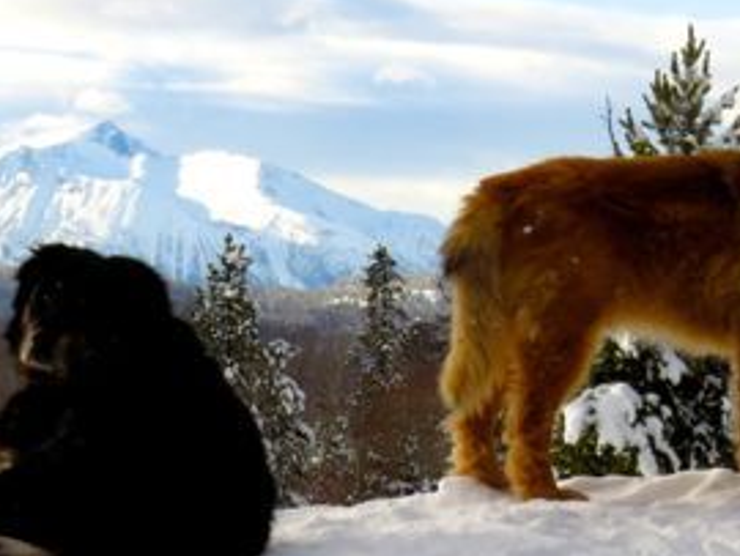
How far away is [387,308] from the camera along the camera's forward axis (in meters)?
53.0

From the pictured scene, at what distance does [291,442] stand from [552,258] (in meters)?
29.5

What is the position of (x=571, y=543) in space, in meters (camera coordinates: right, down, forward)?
(0.88, 1.17, 6.41)

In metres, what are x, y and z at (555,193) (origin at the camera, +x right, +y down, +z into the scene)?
(0.95, -0.43, 7.74)

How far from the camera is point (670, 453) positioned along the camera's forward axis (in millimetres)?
11815

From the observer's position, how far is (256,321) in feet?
124

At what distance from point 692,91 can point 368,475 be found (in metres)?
23.3

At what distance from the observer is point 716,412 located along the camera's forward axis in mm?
12608

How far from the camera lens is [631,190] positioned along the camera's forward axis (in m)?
7.80

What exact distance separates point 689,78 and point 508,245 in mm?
9923

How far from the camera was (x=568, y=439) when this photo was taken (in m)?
11.7

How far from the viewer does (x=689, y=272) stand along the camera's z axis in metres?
7.73

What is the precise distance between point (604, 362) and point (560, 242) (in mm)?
4933

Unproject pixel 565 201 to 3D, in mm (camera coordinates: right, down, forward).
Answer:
(1002, -389, 7699)

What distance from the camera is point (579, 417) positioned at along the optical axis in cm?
1166

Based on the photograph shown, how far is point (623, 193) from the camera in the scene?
25.5ft

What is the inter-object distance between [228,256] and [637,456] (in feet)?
88.3

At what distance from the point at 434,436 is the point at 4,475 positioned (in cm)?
3191
